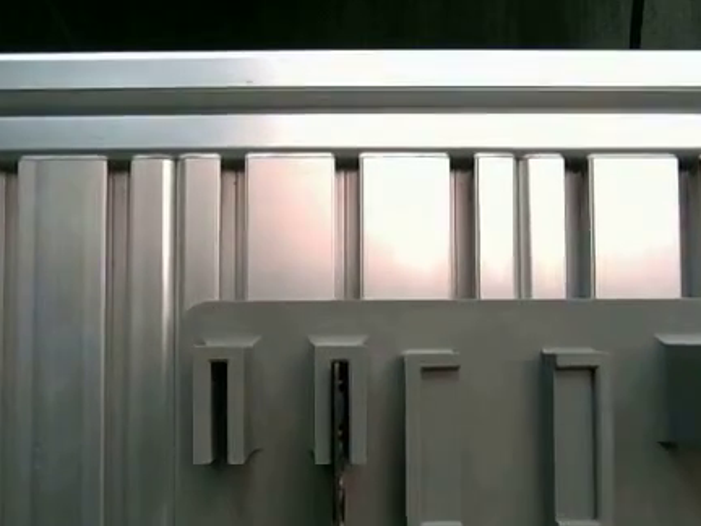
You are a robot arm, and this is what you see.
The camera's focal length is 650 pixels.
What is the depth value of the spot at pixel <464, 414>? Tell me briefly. The estimated depth of the spot at pixel <464, 414> from the camera is 21.2 cm.
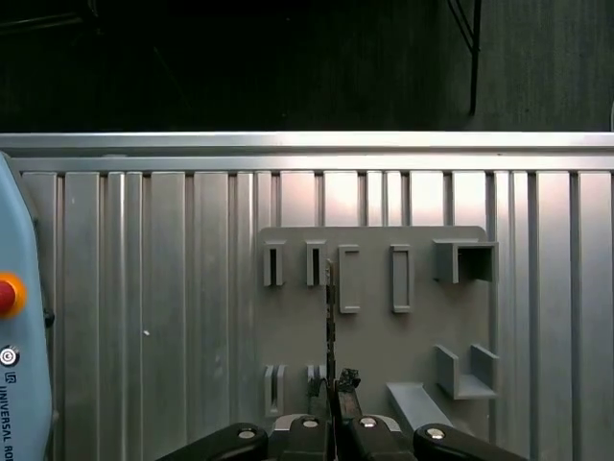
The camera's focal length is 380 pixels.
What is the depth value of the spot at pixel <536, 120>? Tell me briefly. The estimated depth of the spot at pixel <536, 120> from the camera is 118.2 cm.
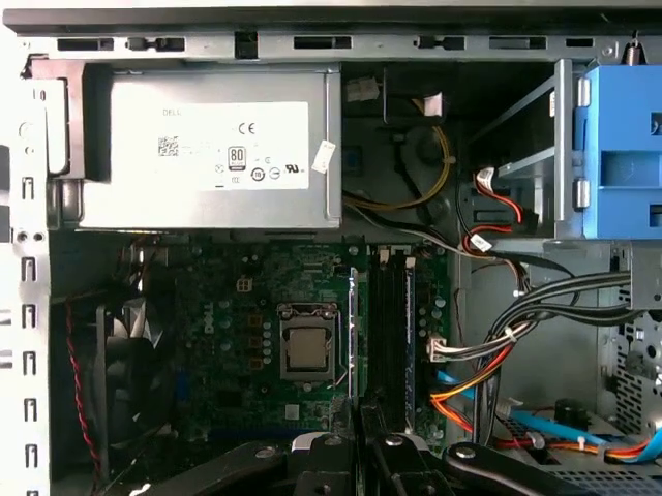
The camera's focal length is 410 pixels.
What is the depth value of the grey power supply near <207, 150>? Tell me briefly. The estimated depth of the grey power supply near <207, 150> from the camera is 20.2 cm.
